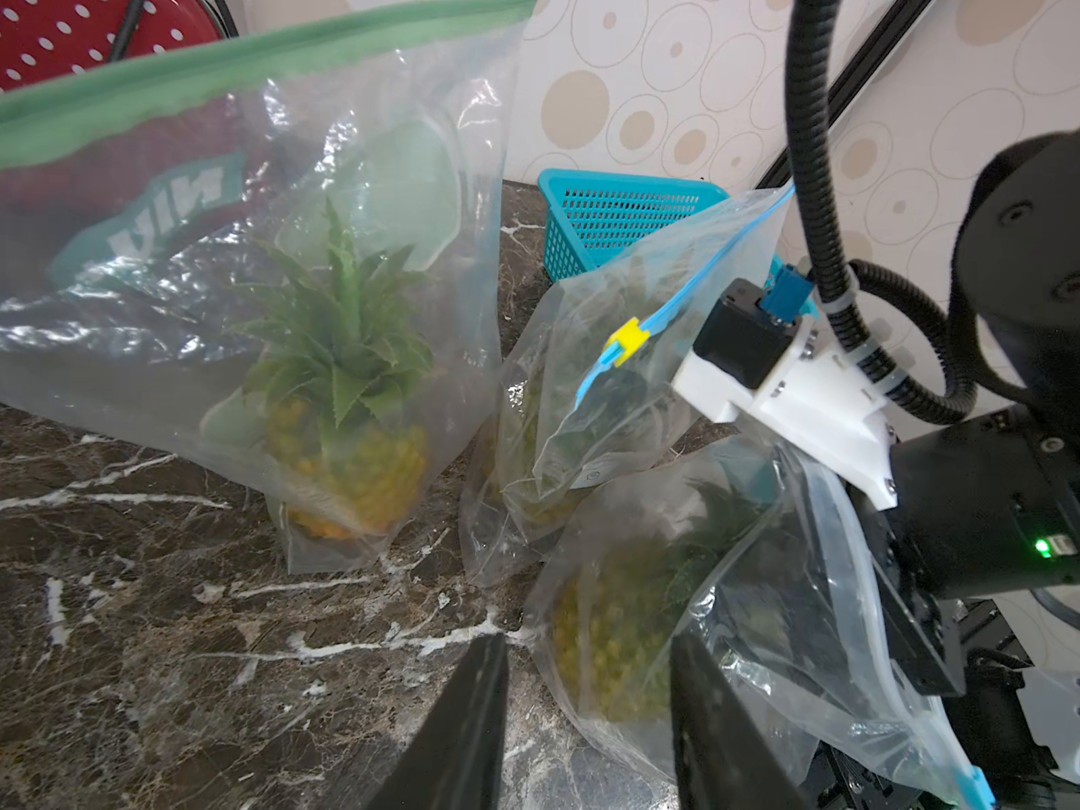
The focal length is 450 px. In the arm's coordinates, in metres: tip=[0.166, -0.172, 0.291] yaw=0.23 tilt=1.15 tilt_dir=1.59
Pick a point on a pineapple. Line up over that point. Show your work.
Pineapple: at (339, 369)
Where the gripper would land: (406, 729)
Offset right in the image ~ -0.079 m
Offset up in the image ~ 0.121 m
Image right, in the arm's axes = (cos(yaw), sin(yaw)) = (cos(0.23), sin(0.23)) = (0.974, 0.228)
Image up, in the arm's axes = (-sin(yaw), cos(yaw)) = (-0.228, 0.974)
Move = offset right * image right + offset up * image up = -0.079 * (0.974, 0.228) + 0.121 * (-0.228, 0.974) = (-0.105, 0.100) m
Goal = tip + move = (0.166, -0.172) + (-0.105, 0.100) = (0.061, -0.072) m
Length of the move = sqrt((-0.105)**2 + 0.100**2) = 0.145 m
Lined up to begin with (within 0.02 m)? 0.145 >= 0.02, so no
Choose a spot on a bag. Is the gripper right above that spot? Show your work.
Bag: at (222, 217)
Where the gripper would land: (406, 729)
Offset right in the image ~ -0.112 m
Offset up in the image ~ 0.114 m
Image right, in the arm's axes = (cos(yaw), sin(yaw)) = (cos(0.23), sin(0.23)) = (0.974, 0.228)
Image up, in the arm's axes = (-sin(yaw), cos(yaw)) = (-0.228, 0.974)
Move = offset right * image right + offset up * image up = -0.112 * (0.974, 0.228) + 0.114 * (-0.228, 0.974) = (-0.135, 0.085) m
Goal = tip + move = (0.166, -0.172) + (-0.135, 0.085) = (0.031, -0.087) m
Length of the move = sqrt((-0.135)**2 + 0.085**2) = 0.160 m
Lined up (within 0.02 m)? 0.160 >= 0.02, so no
